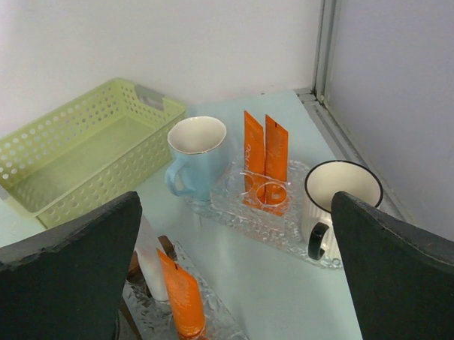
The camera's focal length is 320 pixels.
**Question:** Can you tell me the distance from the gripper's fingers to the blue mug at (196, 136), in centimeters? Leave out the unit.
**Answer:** 33.5

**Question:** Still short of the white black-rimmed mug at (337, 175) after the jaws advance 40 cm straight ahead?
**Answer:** no

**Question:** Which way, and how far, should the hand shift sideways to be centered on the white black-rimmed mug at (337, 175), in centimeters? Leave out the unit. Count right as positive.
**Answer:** 12.9

